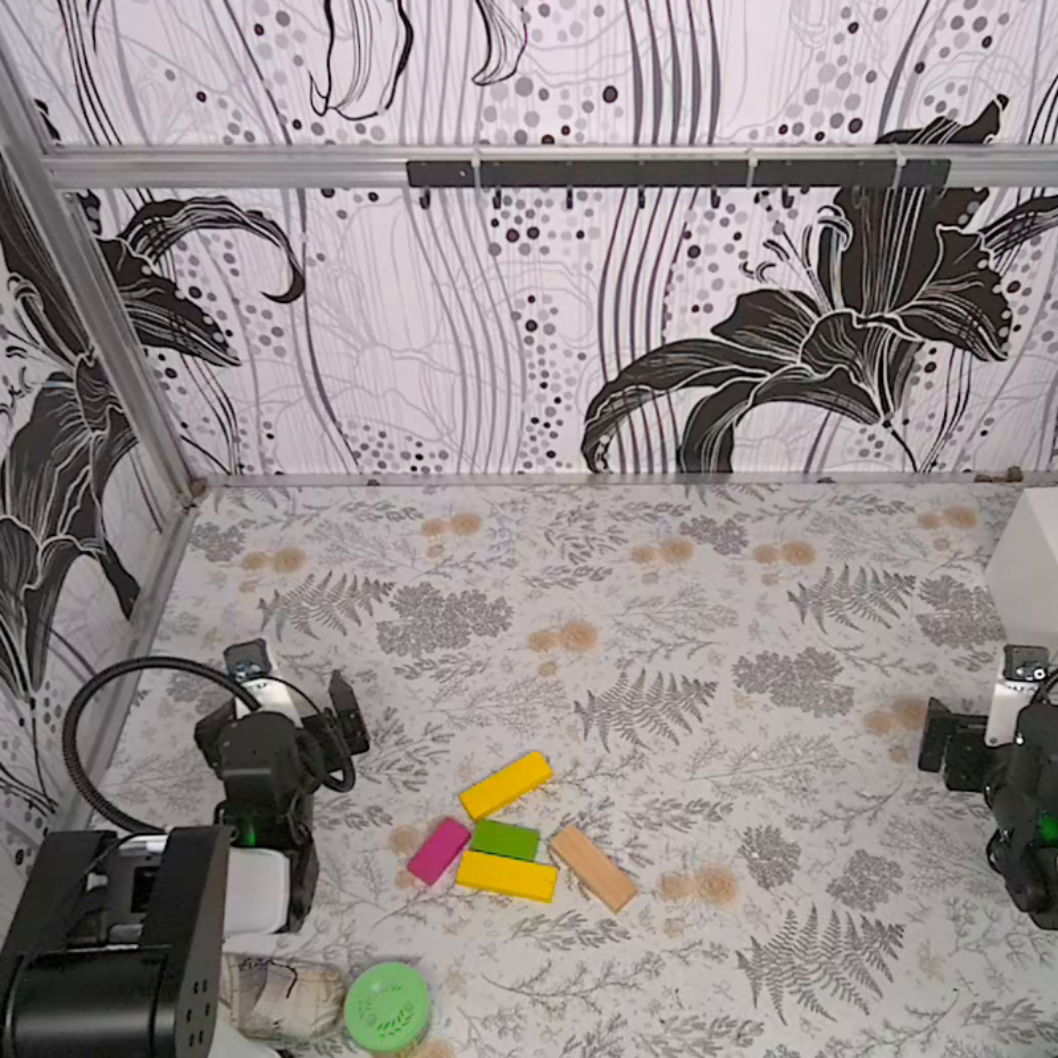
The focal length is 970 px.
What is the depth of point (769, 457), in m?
1.261
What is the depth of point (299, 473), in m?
1.271
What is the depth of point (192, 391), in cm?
117.1
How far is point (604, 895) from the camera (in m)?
0.891
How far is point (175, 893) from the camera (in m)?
0.487
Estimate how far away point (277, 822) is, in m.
0.736
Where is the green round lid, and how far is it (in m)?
(387, 1007), 0.791 m
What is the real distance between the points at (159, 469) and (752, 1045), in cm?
94.5
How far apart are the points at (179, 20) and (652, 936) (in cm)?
91.1
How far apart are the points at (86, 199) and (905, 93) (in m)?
0.808
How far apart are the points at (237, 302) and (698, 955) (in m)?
0.831
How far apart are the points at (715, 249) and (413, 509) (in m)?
0.477
